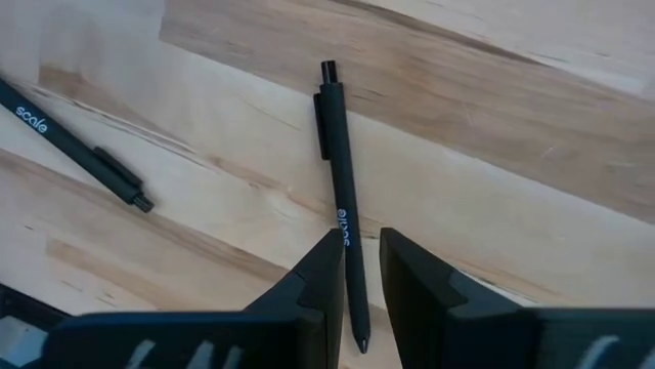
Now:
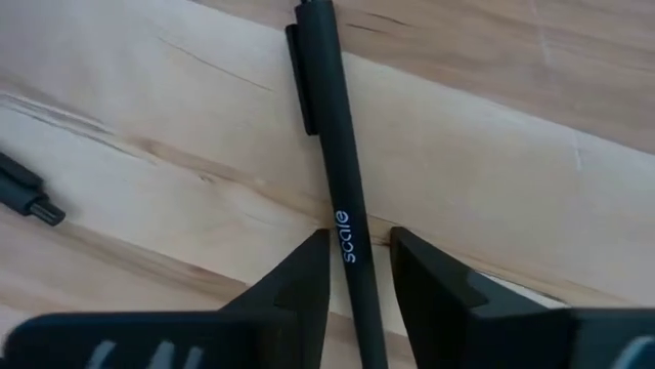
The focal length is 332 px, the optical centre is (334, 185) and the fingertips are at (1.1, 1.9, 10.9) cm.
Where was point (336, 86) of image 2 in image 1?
[342, 130]
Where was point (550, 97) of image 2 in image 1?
[474, 144]
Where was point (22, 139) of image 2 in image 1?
[134, 154]
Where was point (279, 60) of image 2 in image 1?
[308, 113]
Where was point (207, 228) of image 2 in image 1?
[249, 220]
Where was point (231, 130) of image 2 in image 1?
[274, 154]
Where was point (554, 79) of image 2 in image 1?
[475, 133]
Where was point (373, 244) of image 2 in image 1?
[362, 236]
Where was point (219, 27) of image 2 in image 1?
[273, 92]
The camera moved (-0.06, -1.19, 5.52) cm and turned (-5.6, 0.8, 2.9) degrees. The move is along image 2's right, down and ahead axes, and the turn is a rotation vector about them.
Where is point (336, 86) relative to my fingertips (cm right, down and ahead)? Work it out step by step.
Same point in image 1: (342, 130)
Lens distortion: small
With the camera's turn undone = (342, 130) rotated by (5.6, -0.8, -2.9) degrees = (334, 96)
Parallax in y = 96 - 86 = 10 px
Pixels from centre = 96 - 185 = -89 px
Depth = (focal length × move down - pixels from centre × move ahead) / parallax = (332 × (-1.19) - (-89) × 5.52) / 10 = (-395.08 - (-491.28)) / 10 = 96.2 / 10 = 9.6 cm
Right of the camera = (x - centre x) × depth / focal length = (336 - 334) × 9.6 / 332 = 0.1 cm
Down from the camera = (y - centre y) × depth / focal length = (86 - 185) × 9.6 / 332 = -2.9 cm
Offset = (right, down, depth) - fingertips = (0.1, -2.9, 9.6) - (1.1, 1.9, 10.9) = (-1.0, -4.8, -1.3) cm
Would the fingertips close on that exact spot? no
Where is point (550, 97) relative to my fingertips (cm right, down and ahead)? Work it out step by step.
Same point in image 1: (474, 144)
Lens distortion: small
With the camera's turn undone = (474, 144) rotated by (5.6, -0.8, -2.9) degrees = (468, 104)
Parallax in x = 468 - 550 = -82 px
Pixels from centre = 468 - 334 = 134 px
Depth = (focal length × move right - pixels from centre × move ahead) / parallax = (332 × (-0.06) - 134 × 5.52) / (-82) = (-19.92 - 739.68) / (-82) = -759.6 / (-82) = 9.3 cm
Right of the camera = (x - centre x) × depth / focal length = (550 - 334) × 9.3 / 332 = 6.1 cm
Down from the camera = (y - centre y) × depth / focal length = (97 - 185) × 9.3 / 332 = -2.5 cm
Offset = (right, down, depth) - fingertips = (6.1, -2.5, 9.3) - (1.1, 1.9, 10.9) = (5.0, -4.4, -1.6) cm
Would the fingertips close on that exact spot? no
